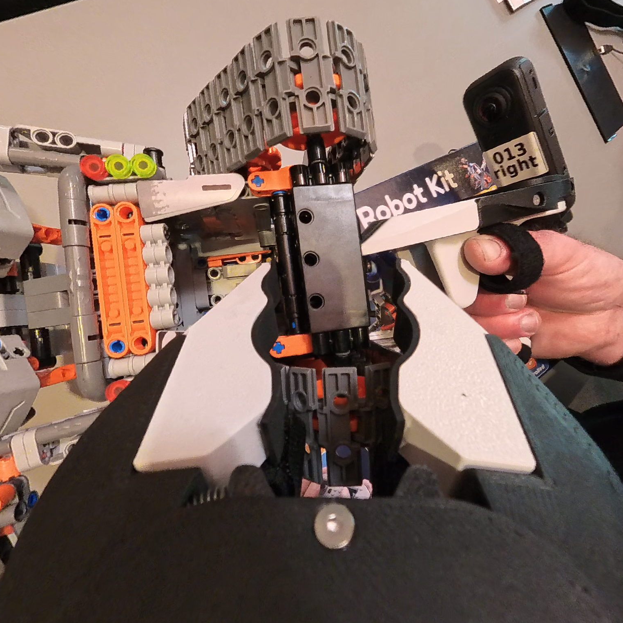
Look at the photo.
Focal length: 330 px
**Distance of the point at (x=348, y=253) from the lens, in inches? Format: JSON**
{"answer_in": 5.0}

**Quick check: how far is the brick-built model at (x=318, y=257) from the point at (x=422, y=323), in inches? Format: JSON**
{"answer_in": 2.0}

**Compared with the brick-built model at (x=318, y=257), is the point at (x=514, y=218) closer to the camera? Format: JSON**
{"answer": false}

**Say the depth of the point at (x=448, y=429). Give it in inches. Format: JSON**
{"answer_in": 2.6}

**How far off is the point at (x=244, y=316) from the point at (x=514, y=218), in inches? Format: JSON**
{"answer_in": 6.2}

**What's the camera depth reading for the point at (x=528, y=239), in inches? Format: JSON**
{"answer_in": 6.6}

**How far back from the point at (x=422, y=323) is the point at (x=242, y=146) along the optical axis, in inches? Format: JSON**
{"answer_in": 1.3}

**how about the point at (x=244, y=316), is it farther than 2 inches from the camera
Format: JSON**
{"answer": true}

